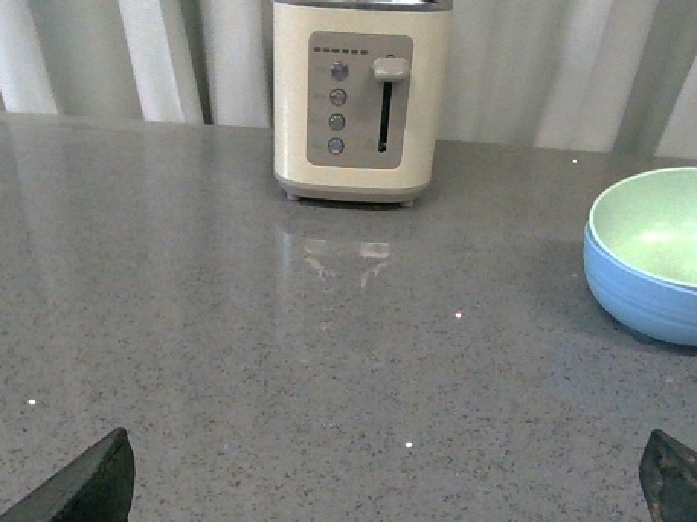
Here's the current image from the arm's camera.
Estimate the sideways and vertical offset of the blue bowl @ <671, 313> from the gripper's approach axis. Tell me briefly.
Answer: Go 8.2 inches to the right and 4.5 inches down.
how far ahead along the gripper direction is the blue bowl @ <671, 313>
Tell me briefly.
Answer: I'd say 9.9 inches.
